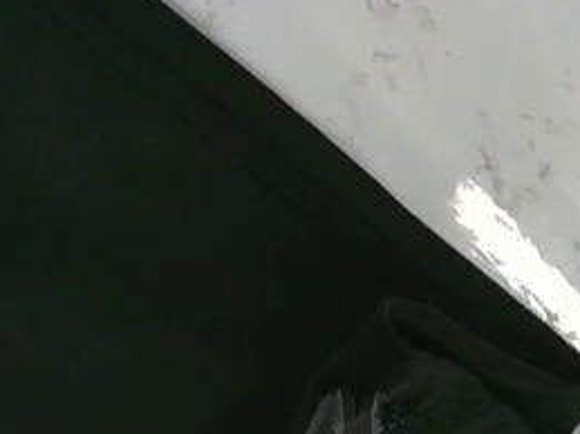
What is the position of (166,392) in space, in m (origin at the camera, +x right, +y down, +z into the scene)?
(-0.028, 0.041, 0.204)

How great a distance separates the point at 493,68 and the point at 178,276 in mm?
84

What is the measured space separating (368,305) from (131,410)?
61mm

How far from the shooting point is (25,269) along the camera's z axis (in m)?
0.203

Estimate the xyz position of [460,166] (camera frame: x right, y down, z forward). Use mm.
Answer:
(38, -11, 194)

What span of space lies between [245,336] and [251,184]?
0.035m

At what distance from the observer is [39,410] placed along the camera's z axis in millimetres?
206

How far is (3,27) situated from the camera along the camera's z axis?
0.199 metres

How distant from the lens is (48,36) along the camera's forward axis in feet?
0.650

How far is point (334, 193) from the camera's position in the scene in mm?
196

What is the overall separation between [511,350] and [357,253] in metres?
0.041

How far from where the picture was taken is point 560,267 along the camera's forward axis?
19.4cm

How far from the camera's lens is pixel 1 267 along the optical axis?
20.4 centimetres

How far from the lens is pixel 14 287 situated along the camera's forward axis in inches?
8.02

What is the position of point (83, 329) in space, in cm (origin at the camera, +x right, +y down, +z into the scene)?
(-4.7, 2.6, 20.4)

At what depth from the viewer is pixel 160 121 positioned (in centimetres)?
19.9

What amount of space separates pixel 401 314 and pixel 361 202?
0.027 metres
